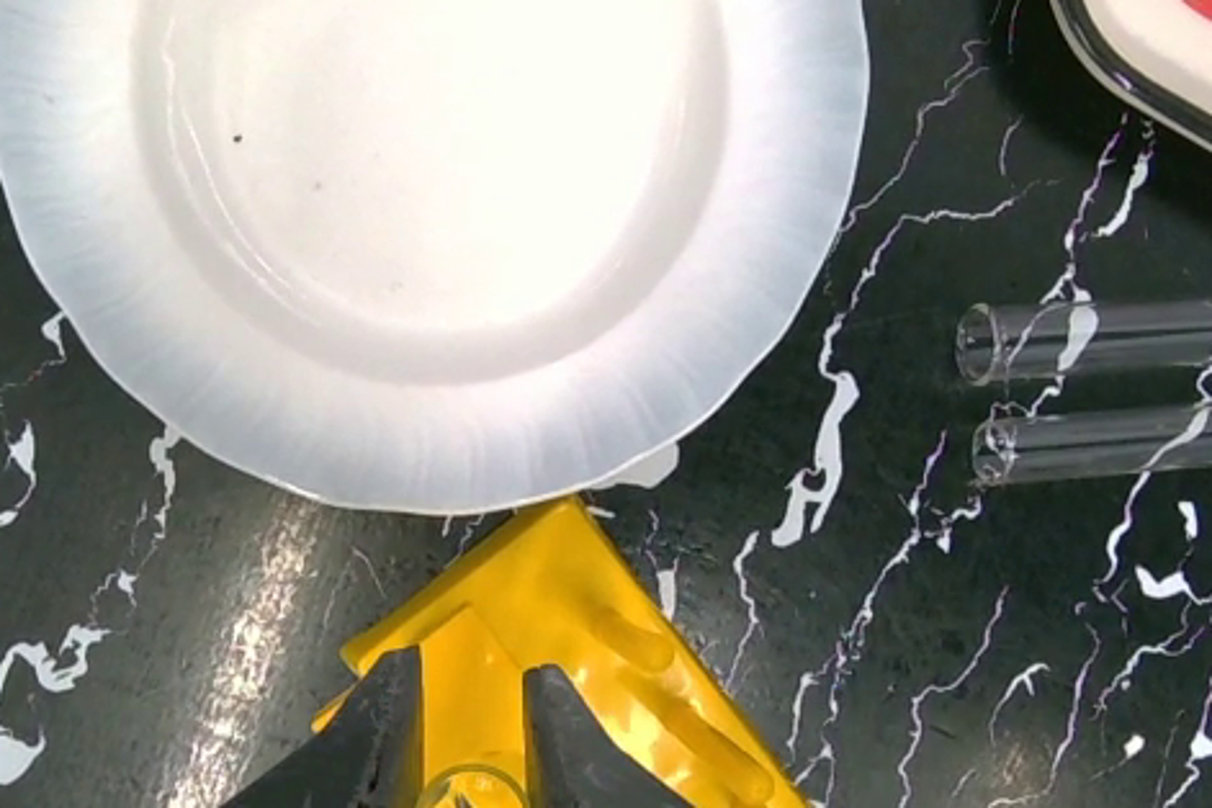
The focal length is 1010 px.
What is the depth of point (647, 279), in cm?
25.0
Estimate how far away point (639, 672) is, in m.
0.24
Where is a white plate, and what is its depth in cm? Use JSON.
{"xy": [431, 217], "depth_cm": 26.6}
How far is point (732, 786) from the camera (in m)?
0.24
